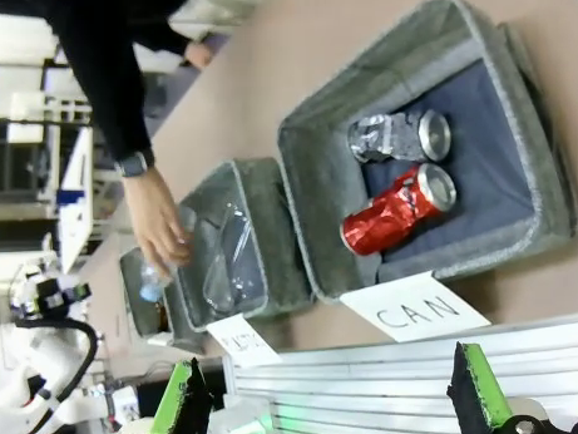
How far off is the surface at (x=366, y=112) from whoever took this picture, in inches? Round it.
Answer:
Roughly 21 inches from the viewpoint.
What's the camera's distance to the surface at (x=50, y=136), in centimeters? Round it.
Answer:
Somewhere near 436 centimeters.
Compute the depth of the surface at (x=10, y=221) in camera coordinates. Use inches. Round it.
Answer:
I'd say 187 inches.
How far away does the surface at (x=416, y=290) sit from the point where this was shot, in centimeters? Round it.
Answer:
That's 39 centimeters.
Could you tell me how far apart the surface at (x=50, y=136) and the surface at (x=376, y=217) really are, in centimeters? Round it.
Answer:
I get 476 centimeters.
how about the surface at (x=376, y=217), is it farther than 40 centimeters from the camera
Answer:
Yes
